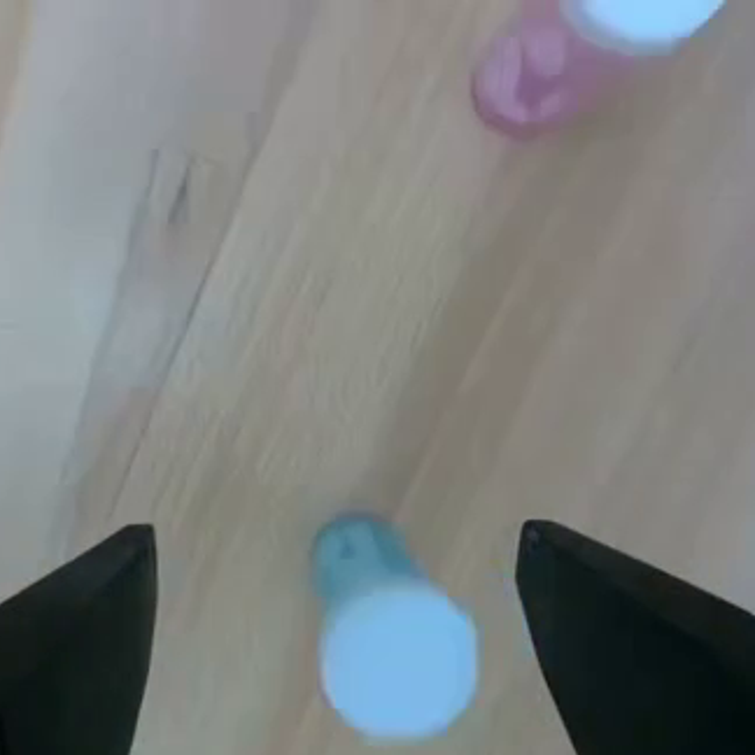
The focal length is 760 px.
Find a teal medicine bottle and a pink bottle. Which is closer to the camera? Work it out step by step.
Teal medicine bottle: pixel (390, 648), depth ≈ 12.6 cm
Pink bottle: pixel (541, 68), depth ≈ 16.7 cm
Comparison: 12.6 < 16.7
Closer to the camera: teal medicine bottle
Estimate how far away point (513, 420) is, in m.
0.184
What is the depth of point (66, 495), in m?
0.229
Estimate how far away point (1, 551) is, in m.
0.231
